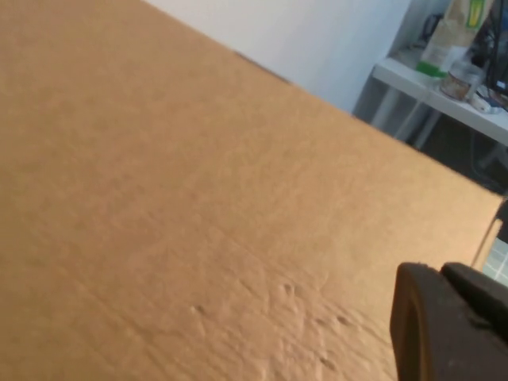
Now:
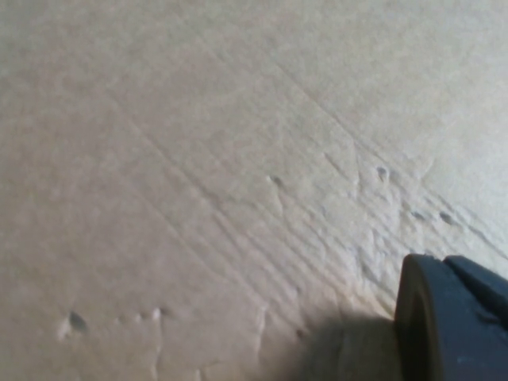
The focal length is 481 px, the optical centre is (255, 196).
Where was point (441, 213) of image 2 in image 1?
[338, 316]
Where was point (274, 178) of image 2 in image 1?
[197, 307]
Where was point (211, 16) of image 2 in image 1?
[141, 185]
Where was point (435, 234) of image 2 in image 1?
[334, 335]
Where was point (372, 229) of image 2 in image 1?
[282, 338]
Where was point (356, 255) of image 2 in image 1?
[269, 363]
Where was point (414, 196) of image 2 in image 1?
[315, 305]
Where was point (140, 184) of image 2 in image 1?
[86, 331]
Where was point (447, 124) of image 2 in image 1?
[338, 243]
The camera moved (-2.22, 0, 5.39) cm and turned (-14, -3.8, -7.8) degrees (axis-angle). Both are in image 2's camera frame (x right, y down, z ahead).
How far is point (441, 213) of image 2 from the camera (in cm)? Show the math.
Same point in image 1: (338, 316)
Lens distortion: small
Without the rotation = (338, 316) rotated by (14, 3.8, 7.8) degrees = (359, 209)
Parallax in x = 359 - 441 = -82 px
Pixels from centre = 359 - 255 = 104 px
Depth = (focal length * move right - pixels from centre * move ahead) / parallax = (481 * (-2.22) - 104 * 5.39) / (-82) = (-1067.82 - 560.56) / (-82) = -1628.38 / (-82) = 19.9 cm
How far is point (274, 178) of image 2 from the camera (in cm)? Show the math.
Same point in image 1: (197, 307)
Lens distortion: small
Without the rotation = (197, 307) rotated by (14, 3.8, 7.8) degrees = (224, 181)
Parallax in x = 224 - 274 = -50 px
Pixels from centre = 224 - 255 = -31 px
Depth = (focal length * move right - pixels from centre * move ahead) / parallax = (481 * (-2.22) - (-31) * 5.39) / (-50) = (-1067.82 - (-167.09)) / (-50) = -900.73 / (-50) = 18.0 cm
